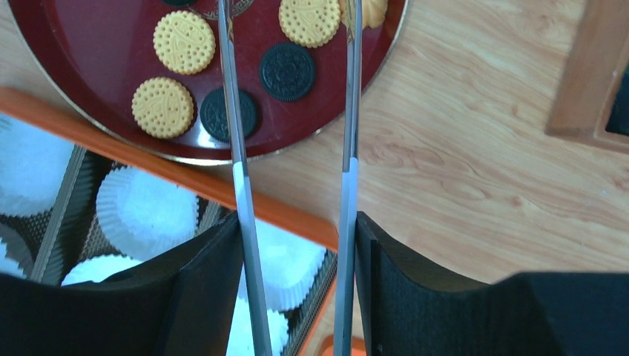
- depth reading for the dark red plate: 25.6 centimetres
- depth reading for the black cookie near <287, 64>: 25.4 centimetres
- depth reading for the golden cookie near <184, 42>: 24.9 centimetres
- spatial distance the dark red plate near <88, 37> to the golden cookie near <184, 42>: 8.2 centimetres
